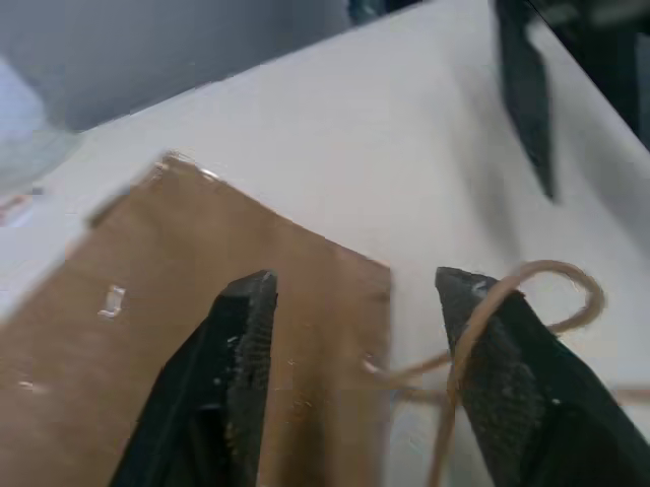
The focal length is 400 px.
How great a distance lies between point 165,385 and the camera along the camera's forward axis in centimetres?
6.4

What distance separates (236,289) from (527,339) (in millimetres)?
55

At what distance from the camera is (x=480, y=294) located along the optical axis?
0.08 meters

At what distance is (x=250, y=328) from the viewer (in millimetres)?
74

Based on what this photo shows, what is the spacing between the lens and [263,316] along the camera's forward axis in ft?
0.27

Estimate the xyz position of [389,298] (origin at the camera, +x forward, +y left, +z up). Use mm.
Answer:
(201, -32, -25)

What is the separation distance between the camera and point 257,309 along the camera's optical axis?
0.08 m

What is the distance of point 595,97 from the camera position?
0.856 feet

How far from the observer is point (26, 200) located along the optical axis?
58.1 centimetres

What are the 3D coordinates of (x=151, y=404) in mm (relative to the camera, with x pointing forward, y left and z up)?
(62, 27, -24)

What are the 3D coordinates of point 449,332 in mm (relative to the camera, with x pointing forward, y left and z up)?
(85, -26, -18)

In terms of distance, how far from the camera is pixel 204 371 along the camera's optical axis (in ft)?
0.21

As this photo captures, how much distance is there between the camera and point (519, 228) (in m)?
0.21
